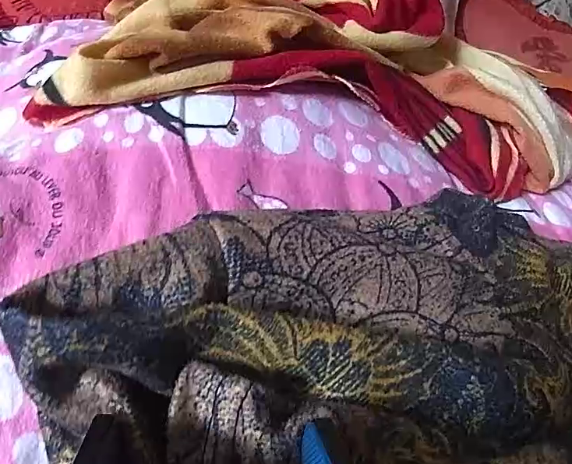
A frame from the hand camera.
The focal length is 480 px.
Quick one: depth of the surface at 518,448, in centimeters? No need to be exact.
14cm
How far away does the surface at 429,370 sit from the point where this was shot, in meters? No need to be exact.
0.14m
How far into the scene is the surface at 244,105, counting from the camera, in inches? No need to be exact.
9in
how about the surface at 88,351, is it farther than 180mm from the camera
nope
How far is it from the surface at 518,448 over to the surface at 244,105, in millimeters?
185mm
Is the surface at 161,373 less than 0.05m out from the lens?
nope
